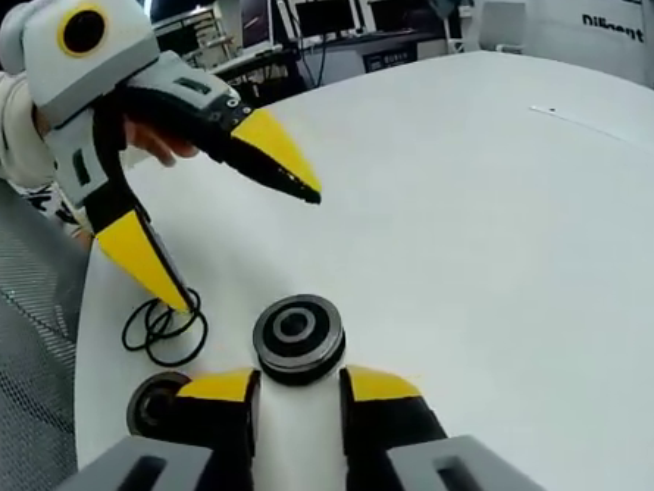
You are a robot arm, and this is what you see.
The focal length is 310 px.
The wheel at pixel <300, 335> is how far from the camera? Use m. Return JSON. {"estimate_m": 0.130}
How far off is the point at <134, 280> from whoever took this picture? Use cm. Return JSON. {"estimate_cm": 21.8}
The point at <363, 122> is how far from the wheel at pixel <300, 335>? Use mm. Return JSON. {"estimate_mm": 332}
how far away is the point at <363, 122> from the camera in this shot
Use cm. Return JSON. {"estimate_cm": 38.7}
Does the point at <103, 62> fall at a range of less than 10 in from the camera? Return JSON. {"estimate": true}
